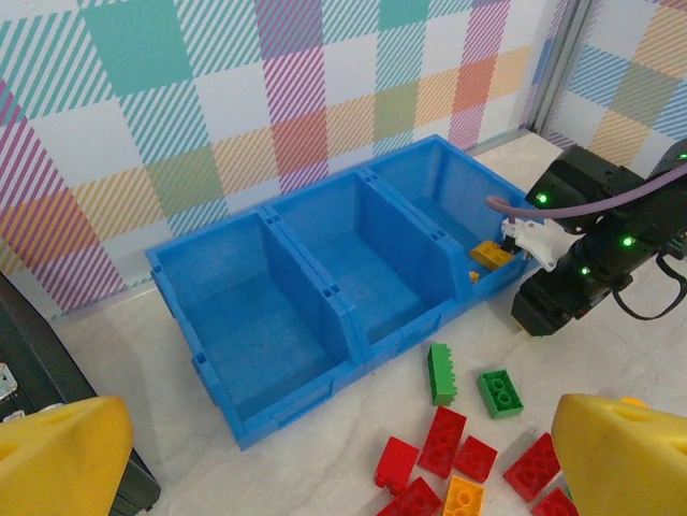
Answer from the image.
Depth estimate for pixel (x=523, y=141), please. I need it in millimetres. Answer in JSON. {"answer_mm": 848}
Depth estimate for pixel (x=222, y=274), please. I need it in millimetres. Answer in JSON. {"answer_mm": 567}
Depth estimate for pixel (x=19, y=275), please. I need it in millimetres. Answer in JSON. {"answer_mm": 523}
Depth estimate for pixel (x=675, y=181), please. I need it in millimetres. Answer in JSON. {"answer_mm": 338}
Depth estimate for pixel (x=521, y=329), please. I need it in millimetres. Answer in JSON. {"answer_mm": 548}
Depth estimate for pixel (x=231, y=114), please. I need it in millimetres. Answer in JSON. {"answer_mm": 541}
